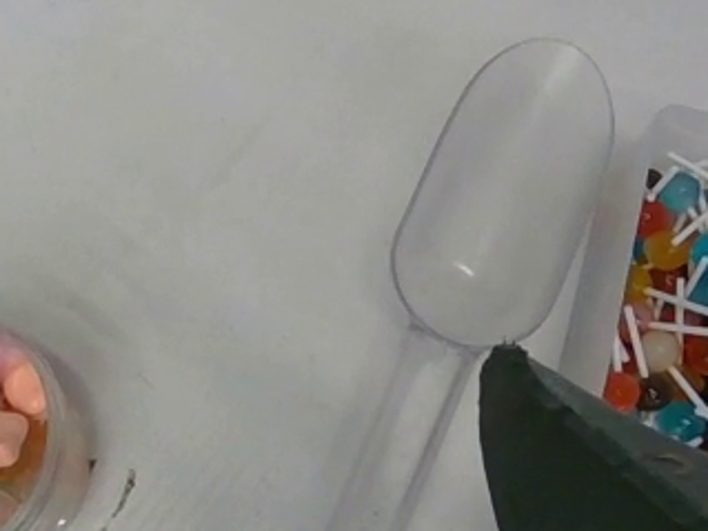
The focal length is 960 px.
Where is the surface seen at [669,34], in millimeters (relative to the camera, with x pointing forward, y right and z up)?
(416, 130, 96)

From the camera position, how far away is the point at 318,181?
1.256 feet

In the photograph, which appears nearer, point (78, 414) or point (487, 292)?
point (78, 414)

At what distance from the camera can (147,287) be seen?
36.3 centimetres

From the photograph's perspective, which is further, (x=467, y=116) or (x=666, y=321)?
(x=467, y=116)

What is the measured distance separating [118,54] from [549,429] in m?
0.321

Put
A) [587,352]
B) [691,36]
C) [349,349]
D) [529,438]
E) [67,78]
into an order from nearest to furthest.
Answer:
[529,438], [587,352], [349,349], [67,78], [691,36]

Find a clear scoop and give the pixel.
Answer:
[476,238]

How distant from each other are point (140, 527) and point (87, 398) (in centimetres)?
5.1

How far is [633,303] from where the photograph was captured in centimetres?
34.3

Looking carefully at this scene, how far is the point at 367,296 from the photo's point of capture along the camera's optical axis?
0.369 metres

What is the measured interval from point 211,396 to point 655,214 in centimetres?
17.1

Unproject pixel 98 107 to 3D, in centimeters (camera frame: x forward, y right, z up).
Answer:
(38.6, -10.6, 6.5)

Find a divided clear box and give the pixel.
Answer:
(609, 272)

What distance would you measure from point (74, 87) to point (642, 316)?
237 millimetres

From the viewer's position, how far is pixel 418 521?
1.130ft

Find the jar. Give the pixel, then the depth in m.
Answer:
[49, 438], 0.302 m

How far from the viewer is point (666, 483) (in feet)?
0.315

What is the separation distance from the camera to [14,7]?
39.8cm

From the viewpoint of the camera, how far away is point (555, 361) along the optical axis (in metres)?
0.368
